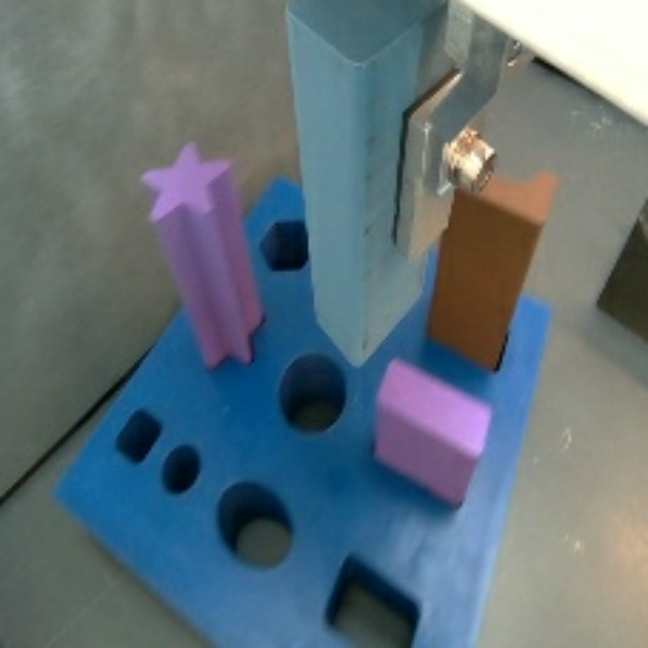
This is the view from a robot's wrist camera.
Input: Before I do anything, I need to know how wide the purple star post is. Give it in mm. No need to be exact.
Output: 44
